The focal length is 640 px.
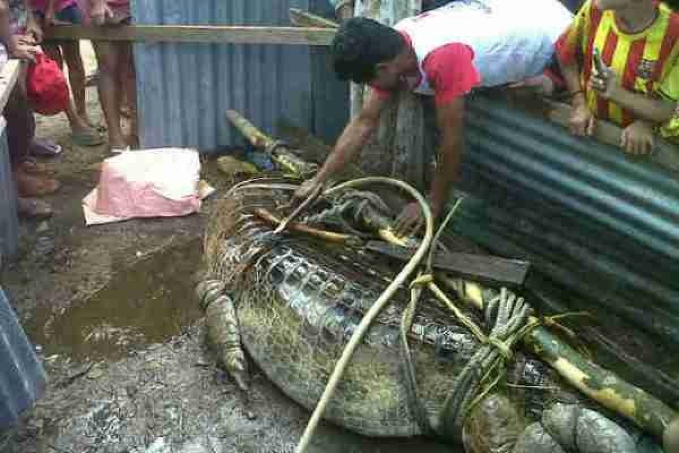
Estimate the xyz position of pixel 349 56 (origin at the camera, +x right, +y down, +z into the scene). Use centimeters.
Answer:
(5, -86, 325)

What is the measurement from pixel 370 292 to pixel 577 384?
42.1 inches

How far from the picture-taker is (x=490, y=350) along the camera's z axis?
2852 millimetres

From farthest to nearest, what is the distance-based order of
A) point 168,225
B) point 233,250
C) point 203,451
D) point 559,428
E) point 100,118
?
point 100,118
point 168,225
point 233,250
point 203,451
point 559,428

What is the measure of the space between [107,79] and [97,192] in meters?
1.16

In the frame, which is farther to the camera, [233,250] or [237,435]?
[233,250]

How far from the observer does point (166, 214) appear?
16.3 feet

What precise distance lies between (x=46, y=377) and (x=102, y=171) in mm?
2287

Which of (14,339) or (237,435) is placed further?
(237,435)

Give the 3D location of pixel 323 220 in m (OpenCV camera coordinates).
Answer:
(-0.10, -0.04, 3.82)

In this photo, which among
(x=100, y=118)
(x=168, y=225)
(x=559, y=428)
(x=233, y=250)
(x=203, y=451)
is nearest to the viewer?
(x=559, y=428)

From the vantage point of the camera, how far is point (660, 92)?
3020mm

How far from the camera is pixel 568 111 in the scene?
11.2ft

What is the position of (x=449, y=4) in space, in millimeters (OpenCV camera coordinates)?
(682, -1377, 3979)

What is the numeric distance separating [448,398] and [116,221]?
3064 millimetres

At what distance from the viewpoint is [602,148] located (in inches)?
124

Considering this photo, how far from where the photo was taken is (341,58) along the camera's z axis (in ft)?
10.8

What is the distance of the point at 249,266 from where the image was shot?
365 centimetres

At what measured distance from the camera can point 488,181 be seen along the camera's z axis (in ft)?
12.7

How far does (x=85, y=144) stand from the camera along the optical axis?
5984mm

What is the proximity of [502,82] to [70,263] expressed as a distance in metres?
3.08

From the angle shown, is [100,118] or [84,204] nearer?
[84,204]

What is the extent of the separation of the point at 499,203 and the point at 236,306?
65.4 inches
